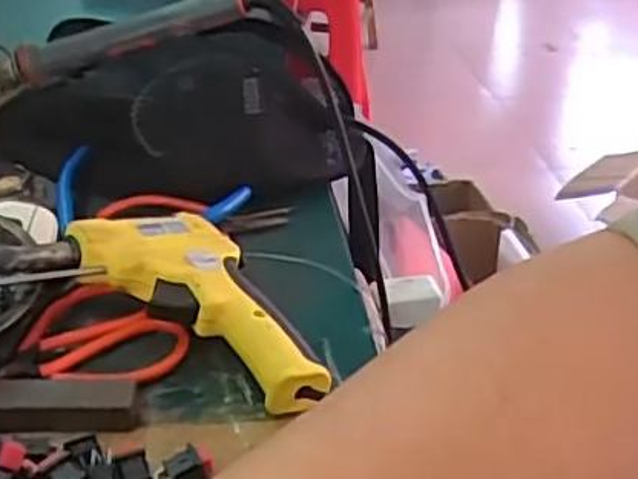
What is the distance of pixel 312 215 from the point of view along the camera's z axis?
562 millimetres

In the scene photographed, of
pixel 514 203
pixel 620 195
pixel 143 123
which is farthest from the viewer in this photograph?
pixel 514 203

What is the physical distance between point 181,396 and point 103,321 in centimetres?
7.2

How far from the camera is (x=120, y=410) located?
1.279 feet

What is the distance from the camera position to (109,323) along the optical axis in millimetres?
450

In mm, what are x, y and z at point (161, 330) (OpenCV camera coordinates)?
(-82, 47, 450)

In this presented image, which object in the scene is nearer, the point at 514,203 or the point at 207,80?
the point at 207,80

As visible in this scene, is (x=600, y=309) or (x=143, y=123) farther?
(x=143, y=123)

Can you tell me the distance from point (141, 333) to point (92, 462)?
0.103m

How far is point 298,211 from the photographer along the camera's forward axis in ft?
1.840

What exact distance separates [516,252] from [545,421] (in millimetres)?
819

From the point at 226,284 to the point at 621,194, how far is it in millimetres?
1343

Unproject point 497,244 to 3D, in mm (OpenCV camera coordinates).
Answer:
(226, 7, 1116)

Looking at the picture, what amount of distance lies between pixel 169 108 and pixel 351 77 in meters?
2.029

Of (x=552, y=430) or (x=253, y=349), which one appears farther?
(x=253, y=349)

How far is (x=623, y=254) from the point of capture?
31.5cm

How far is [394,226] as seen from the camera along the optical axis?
84.3cm

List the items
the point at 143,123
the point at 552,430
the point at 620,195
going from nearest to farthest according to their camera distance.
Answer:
the point at 552,430 < the point at 143,123 < the point at 620,195

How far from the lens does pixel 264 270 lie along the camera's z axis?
50.6cm

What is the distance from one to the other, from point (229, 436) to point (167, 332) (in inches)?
3.14

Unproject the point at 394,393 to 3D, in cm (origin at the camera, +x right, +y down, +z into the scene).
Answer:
(2.3, 4.7, 27.0)

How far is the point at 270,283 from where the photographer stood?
1.663 feet

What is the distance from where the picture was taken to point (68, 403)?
0.388 metres
